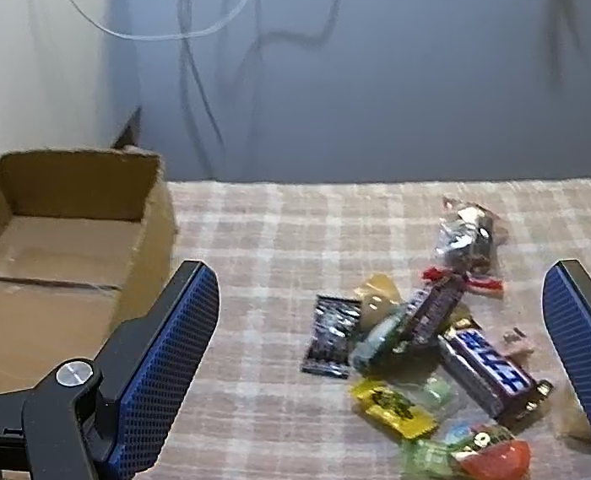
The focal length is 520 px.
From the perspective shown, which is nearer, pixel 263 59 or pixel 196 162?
pixel 263 59

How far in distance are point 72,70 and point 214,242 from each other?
379mm

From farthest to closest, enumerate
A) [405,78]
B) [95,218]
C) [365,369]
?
1. [405,78]
2. [95,218]
3. [365,369]

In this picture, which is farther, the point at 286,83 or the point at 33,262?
the point at 286,83

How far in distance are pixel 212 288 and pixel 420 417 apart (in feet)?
0.638

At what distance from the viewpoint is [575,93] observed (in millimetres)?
782

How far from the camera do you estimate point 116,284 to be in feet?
1.168

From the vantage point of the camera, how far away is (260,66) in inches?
31.55

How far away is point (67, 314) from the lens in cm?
33.4

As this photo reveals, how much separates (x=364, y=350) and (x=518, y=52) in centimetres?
65.8

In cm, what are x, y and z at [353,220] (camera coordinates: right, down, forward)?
(4.5, -1.5, 40.6)

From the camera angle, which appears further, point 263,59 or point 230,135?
point 230,135

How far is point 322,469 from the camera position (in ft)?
0.836

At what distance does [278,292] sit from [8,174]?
248mm

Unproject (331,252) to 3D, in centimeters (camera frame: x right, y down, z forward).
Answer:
(2.6, 0.9, 38.1)

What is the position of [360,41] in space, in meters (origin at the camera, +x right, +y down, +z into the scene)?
(0.097, -0.306, 0.760)

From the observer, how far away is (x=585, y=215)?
15.24 inches

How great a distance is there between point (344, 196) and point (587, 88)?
2.015ft

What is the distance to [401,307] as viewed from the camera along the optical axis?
325mm

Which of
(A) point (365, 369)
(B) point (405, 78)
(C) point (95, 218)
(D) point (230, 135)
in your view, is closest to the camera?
(A) point (365, 369)

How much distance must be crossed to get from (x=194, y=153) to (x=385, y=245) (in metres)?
0.611

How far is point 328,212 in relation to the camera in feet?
1.364

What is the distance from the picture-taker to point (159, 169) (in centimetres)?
35.8
